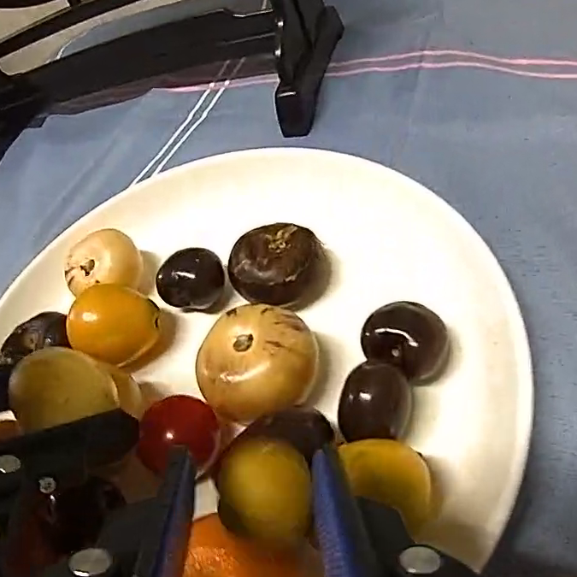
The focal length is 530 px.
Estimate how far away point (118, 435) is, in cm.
15.8
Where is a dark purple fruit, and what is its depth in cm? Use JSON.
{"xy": [188, 282], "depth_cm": 23.2}
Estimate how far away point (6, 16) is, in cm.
119.4
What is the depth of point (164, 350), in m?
0.24
